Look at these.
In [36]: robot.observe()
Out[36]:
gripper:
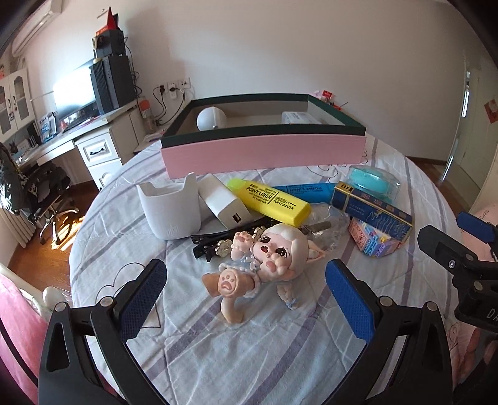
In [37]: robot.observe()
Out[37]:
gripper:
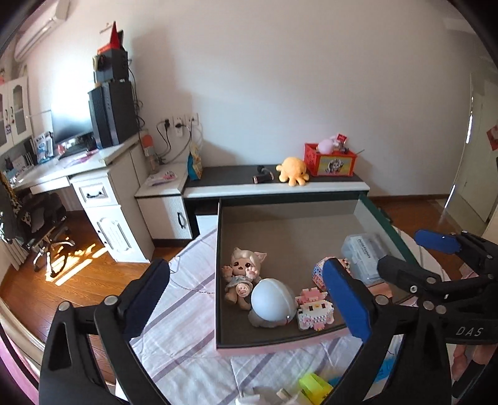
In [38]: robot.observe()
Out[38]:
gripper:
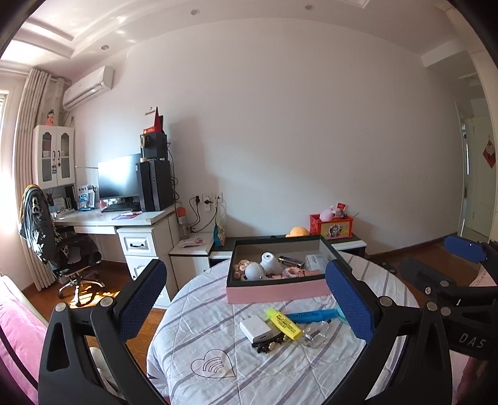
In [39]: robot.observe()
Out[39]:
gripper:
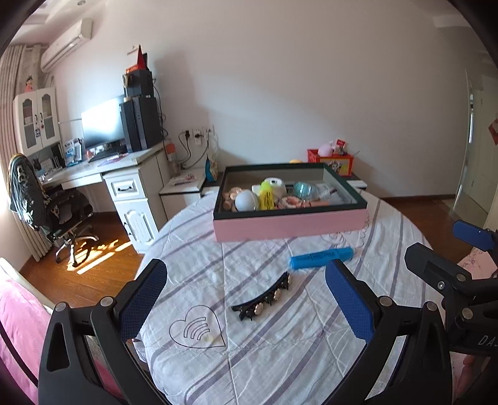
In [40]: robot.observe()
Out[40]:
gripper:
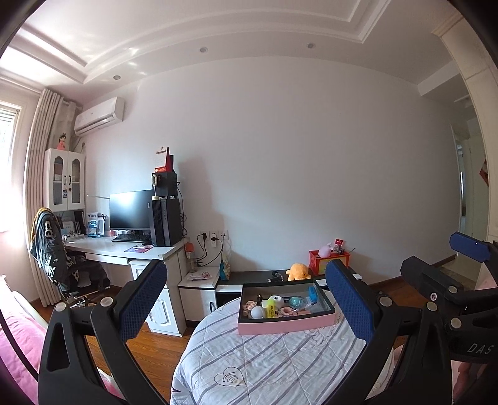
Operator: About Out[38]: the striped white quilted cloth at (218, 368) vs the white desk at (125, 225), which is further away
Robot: The white desk.
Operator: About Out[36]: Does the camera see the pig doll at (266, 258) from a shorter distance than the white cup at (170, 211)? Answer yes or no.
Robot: Yes.
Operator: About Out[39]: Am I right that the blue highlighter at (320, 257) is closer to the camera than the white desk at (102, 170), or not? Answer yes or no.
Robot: Yes.
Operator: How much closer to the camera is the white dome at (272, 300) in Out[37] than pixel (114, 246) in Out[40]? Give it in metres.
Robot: 1.206 m.
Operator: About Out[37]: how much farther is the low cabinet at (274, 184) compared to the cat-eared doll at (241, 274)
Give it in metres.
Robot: About 0.890 m.
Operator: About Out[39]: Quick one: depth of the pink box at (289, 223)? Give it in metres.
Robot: About 0.318 m.
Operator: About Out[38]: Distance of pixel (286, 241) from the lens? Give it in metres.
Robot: About 0.599 m.
